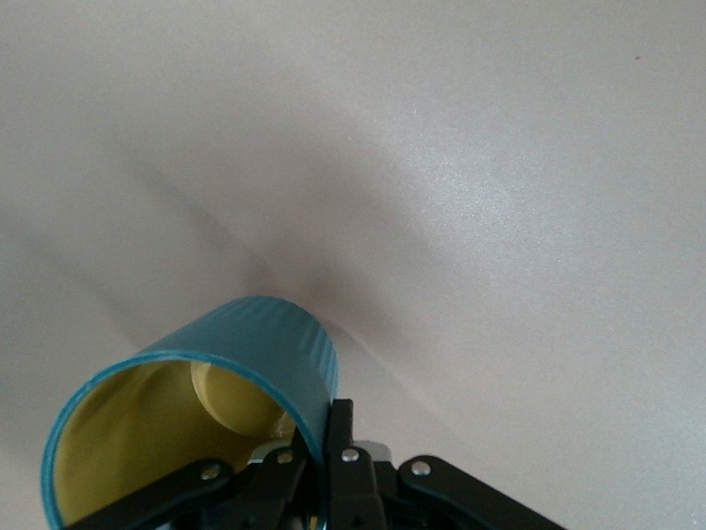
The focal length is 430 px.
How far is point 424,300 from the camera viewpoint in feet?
0.74

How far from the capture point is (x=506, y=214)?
0.698 feet

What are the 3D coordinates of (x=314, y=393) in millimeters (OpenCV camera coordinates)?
(-14, 42, 142)

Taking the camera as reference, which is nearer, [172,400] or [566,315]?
[172,400]

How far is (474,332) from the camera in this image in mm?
227

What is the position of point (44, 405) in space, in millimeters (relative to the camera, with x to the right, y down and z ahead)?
(-187, 83, 254)

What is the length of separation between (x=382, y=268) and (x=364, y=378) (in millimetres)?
63

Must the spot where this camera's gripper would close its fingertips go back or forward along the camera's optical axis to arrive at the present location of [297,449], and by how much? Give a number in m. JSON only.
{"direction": "back", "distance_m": 0.041}

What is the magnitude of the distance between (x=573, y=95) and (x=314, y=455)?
19.3cm

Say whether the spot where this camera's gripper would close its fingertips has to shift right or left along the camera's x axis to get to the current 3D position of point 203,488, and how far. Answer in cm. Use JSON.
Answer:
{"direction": "left", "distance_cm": 2.6}

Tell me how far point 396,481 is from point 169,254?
0.567 ft

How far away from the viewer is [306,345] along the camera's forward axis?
167mm

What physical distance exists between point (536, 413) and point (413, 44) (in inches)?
7.95

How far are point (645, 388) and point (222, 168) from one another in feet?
0.83

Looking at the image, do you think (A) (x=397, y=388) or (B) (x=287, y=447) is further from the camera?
(A) (x=397, y=388)

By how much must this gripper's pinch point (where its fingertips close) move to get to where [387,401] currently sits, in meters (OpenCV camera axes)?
(0.029, 0.015, 0.074)

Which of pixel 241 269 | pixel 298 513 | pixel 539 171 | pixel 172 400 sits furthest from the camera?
pixel 241 269

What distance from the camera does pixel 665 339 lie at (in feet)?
0.72

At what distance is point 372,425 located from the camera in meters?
0.24

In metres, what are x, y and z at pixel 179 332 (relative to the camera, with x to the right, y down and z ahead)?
(-0.060, 0.023, 0.145)

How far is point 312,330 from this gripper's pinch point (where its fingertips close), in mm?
46

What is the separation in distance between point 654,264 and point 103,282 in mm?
291

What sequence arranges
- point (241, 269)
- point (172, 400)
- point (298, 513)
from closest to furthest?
point (298, 513)
point (172, 400)
point (241, 269)

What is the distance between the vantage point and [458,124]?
0.21 m

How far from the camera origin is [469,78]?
20.1 centimetres

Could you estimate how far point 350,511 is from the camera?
0.09 metres
